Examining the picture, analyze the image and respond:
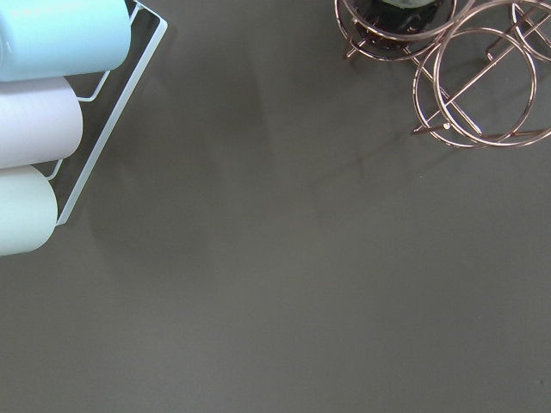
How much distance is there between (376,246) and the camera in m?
0.381

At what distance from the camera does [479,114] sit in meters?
0.354

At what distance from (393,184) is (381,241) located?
0.055 metres

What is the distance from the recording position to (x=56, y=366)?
1.434 ft

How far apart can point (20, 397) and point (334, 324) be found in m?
0.363

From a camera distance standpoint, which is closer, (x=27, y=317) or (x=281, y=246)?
(x=281, y=246)

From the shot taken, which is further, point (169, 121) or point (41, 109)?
point (169, 121)

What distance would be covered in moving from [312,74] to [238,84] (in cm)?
6.9

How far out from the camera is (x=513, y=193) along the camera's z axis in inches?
14.18

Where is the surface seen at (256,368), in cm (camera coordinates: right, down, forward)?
(-1.9, 16.5, 41.2)

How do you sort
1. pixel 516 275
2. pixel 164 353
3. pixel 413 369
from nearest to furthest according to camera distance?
pixel 516 275 → pixel 413 369 → pixel 164 353

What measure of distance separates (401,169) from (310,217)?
95mm

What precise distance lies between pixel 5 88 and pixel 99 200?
0.535 feet

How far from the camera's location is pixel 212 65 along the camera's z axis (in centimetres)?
37.2

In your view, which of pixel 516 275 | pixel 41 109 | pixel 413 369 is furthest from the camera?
pixel 413 369

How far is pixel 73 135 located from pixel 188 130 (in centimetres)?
11.0

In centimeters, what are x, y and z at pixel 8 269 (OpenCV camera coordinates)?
(-28.6, 6.5, 42.6)

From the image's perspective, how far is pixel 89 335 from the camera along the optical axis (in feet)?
1.401

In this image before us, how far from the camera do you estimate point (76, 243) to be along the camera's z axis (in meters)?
0.413

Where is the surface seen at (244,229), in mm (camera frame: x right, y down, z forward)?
(-31, 20, 392)

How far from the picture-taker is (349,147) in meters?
0.370

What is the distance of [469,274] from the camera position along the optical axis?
1.231 feet

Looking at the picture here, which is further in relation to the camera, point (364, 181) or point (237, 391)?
point (237, 391)
